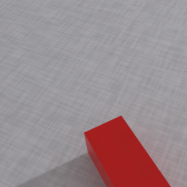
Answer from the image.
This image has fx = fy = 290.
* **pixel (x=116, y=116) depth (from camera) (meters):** 0.323
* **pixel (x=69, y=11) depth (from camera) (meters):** 0.459
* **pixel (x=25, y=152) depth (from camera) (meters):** 0.302
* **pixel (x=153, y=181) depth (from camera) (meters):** 0.230
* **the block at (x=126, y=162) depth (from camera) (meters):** 0.244
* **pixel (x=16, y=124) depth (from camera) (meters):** 0.327
